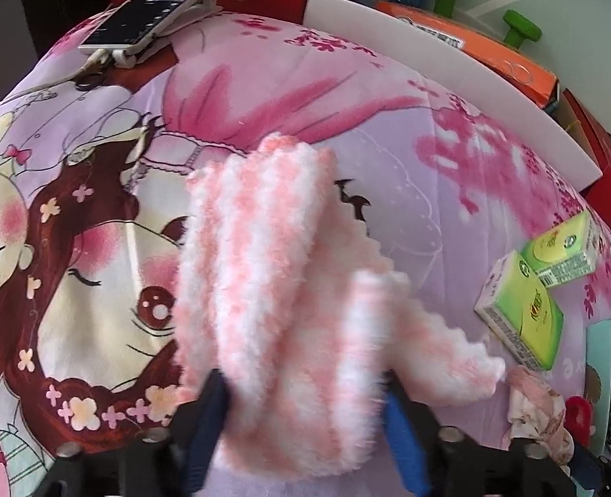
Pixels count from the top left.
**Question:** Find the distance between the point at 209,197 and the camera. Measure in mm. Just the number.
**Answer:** 126

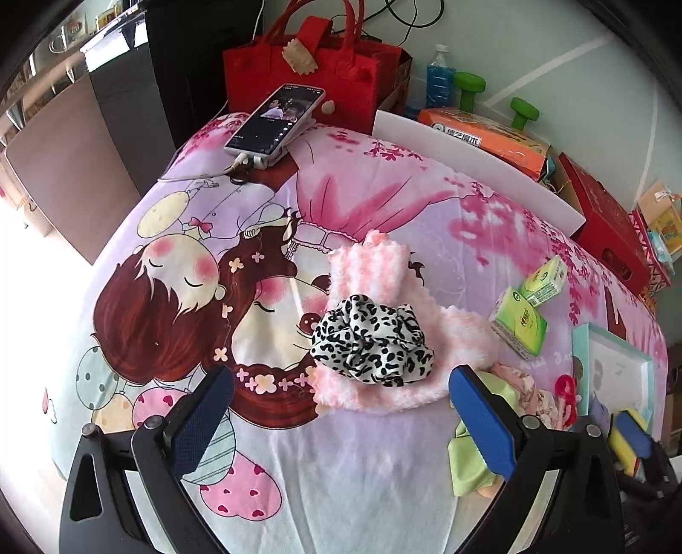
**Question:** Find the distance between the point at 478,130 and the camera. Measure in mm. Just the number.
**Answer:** 326

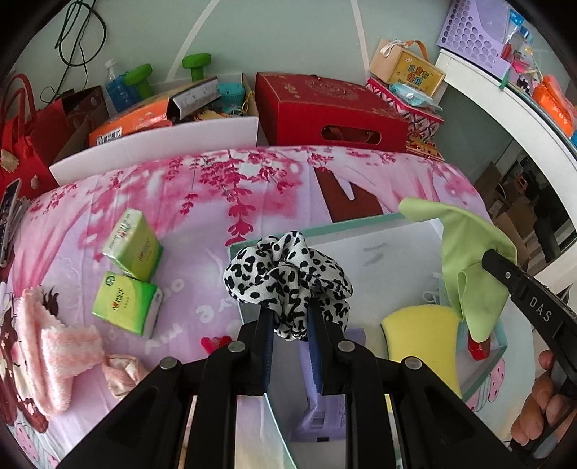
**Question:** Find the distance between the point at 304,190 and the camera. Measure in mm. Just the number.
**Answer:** 276

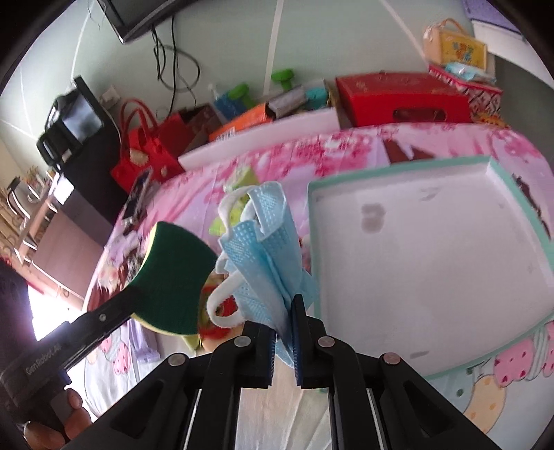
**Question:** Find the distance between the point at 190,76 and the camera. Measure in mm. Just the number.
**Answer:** 520

